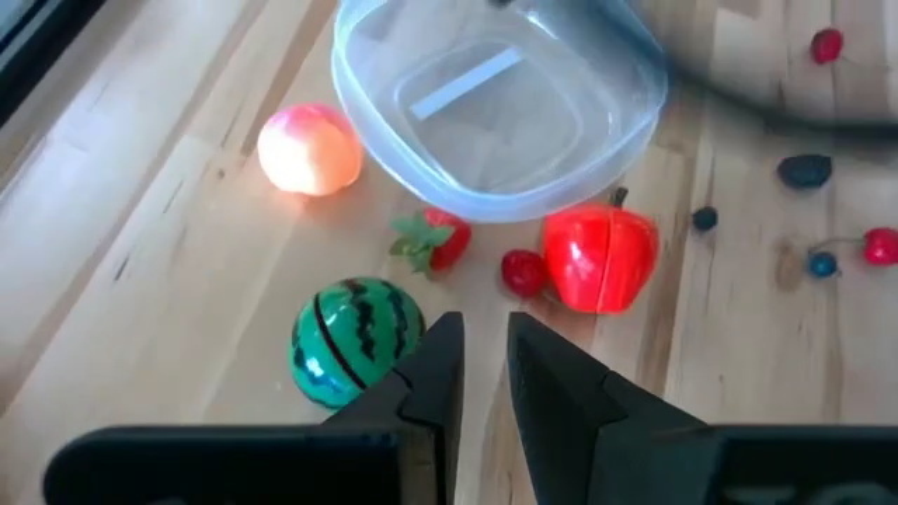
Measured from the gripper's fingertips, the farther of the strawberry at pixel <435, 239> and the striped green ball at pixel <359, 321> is the strawberry.
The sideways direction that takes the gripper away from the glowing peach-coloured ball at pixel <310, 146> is right.
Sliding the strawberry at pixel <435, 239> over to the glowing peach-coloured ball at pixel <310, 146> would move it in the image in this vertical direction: up.
